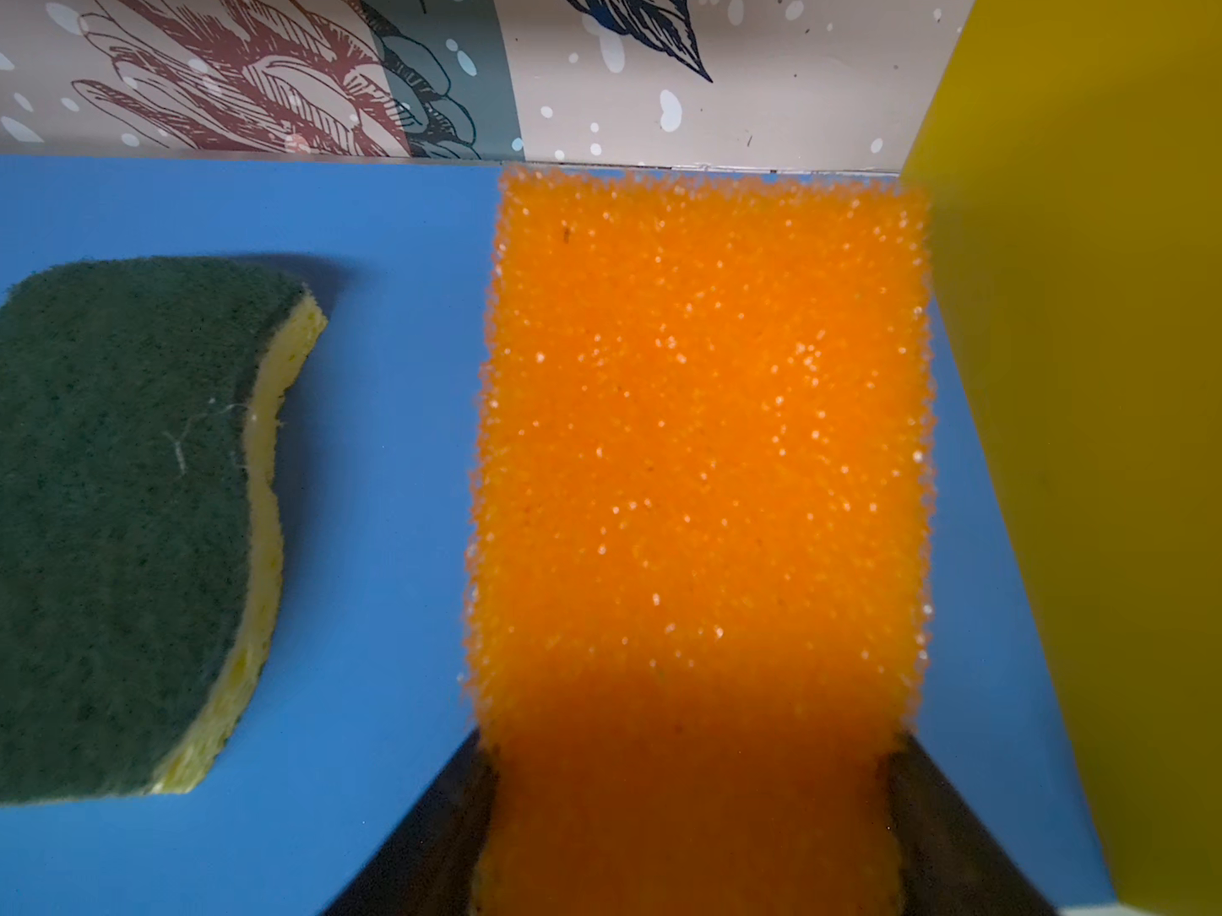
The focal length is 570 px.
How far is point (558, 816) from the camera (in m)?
0.070
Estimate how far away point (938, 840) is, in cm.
6.5
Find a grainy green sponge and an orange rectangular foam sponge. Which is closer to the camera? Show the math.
Grainy green sponge: at (82, 538), depth ≈ 10.9 cm
Orange rectangular foam sponge: at (752, 478), depth ≈ 7.4 cm
Compare the depths: 7.4 < 10.9
Closer to the camera: orange rectangular foam sponge
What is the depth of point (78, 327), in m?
0.132
